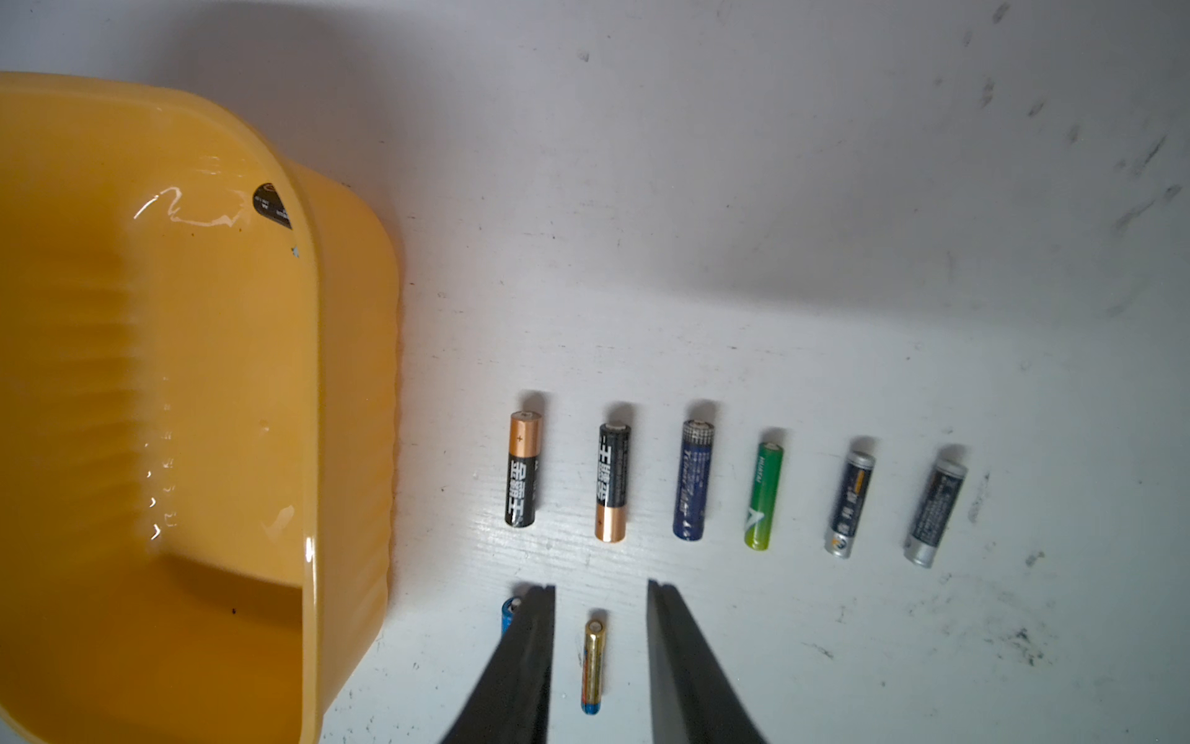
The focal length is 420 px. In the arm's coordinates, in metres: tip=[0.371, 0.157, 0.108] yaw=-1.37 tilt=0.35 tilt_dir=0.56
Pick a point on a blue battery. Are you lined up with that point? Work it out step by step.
Blue battery: at (696, 429)
Where the gripper would land: (621, 470)
Gap right in the picture: about 0.031 m
Gap up in the picture: about 0.018 m
Picture right, in the arm's axes = (cos(yaw), sin(yaw)) = (cos(-1.37), sin(-1.37)) = (0.199, -0.980)
Picture up, in the arm's axes = (-sin(yaw), cos(yaw)) = (0.980, 0.199)
Move = gap right * picture right + gap up * picture up = 0.031 * (0.199, -0.980) + 0.018 * (0.980, 0.199) = (0.024, -0.027) m
Target = tip + move = (0.371, 0.157) + (0.024, -0.027) = (0.395, 0.130) m
Distance to move = sqrt(0.024^2 + (-0.027)^2) = 0.036 m
Lined up (within 0.02 m)? 0.036 >= 0.02, so no
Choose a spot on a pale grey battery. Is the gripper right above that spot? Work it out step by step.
Pale grey battery: at (939, 497)
Where the gripper would land: (621, 470)
Gap right in the picture: about 0.128 m
Gap up in the picture: about -0.005 m
Picture right, in the arm's axes = (cos(yaw), sin(yaw)) = (cos(-1.37), sin(-1.37)) = (0.199, -0.980)
Picture up, in the arm's axes = (-sin(yaw), cos(yaw)) = (0.980, 0.199)
Move = gap right * picture right + gap up * picture up = 0.128 * (0.199, -0.980) + (-0.005) * (0.980, 0.199) = (0.021, -0.126) m
Target = tip + move = (0.371, 0.157) + (0.021, -0.126) = (0.392, 0.031) m
Distance to move = sqrt(0.021^2 + (-0.126)^2) = 0.128 m
Lined up (within 0.02 m)? 0.128 >= 0.02, so no
